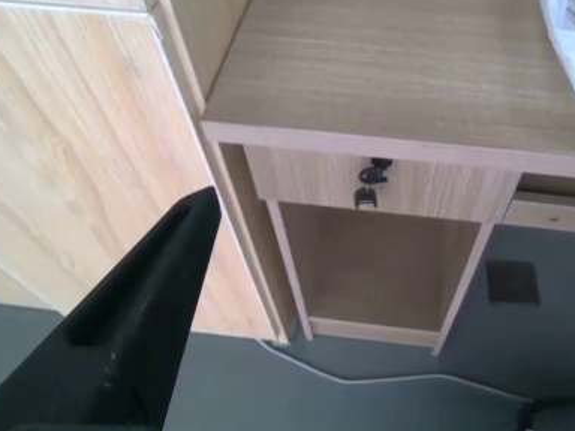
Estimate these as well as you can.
- Could you tell me how far apart the spot at pixel (125, 193) and the open cubby at (378, 264) really are?
- 57.1 centimeters
- how far is it the spot at pixel (464, 258) to the spot at pixel (141, 150)
- 46.7 centimeters
- What's the distance to the spot at pixel (141, 150) from the camera position?
- 55.4 centimeters
- Checking: how far is the spot at pixel (527, 0) from my camera right now?
- 55.1 centimeters
- Estimate the distance between the camera and the open cubby at (378, 264).
- 103.4 centimeters
- Find the real distance, not the image one, between the spot at pixel (475, 256) and the spot at pixel (527, 0).
- 33.5 centimeters
